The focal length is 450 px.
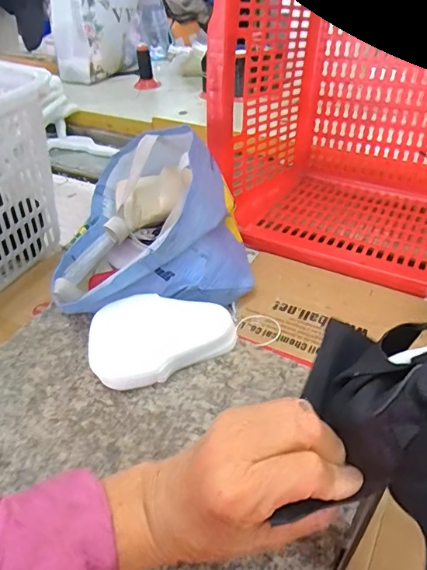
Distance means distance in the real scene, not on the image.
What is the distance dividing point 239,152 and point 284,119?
14.2 cm

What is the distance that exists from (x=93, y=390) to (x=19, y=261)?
0.252 meters

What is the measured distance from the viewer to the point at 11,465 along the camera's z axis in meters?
0.392

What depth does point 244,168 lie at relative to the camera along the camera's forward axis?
658 mm

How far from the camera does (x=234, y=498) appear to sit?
20.2 cm

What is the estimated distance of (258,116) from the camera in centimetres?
65.7

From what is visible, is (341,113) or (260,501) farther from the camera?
(341,113)

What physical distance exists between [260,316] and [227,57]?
0.323 meters

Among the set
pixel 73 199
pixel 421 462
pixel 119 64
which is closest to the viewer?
pixel 421 462

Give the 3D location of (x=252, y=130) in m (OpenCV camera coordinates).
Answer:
(0.057, -0.227, 0.652)

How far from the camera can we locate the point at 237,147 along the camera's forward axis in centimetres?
63.0

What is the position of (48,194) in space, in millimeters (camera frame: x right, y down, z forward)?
(-226, -124, 610)

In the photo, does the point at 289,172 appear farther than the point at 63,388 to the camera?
Yes

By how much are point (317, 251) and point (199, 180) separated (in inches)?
8.19

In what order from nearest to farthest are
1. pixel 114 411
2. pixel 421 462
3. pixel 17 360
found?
pixel 421 462
pixel 114 411
pixel 17 360

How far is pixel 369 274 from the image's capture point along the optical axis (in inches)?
22.74

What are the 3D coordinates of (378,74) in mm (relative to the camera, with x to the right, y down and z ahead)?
(251, -320, 678)

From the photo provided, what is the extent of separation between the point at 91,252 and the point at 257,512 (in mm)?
397

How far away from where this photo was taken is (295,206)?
70.6cm

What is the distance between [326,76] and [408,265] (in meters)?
0.346

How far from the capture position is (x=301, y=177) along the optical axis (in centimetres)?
78.3

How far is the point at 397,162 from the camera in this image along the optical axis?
0.718 m

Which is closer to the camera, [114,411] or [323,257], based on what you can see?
[114,411]
